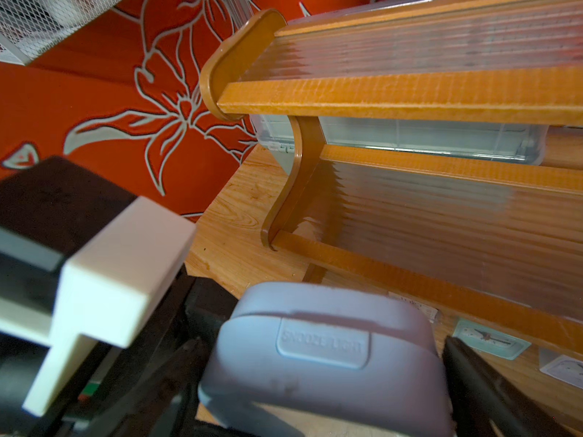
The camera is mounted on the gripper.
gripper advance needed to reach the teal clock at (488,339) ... 11.4 centimeters
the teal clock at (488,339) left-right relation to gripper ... right
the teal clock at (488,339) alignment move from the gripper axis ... right: 17.2 centimeters, then down: 13.7 centimeters
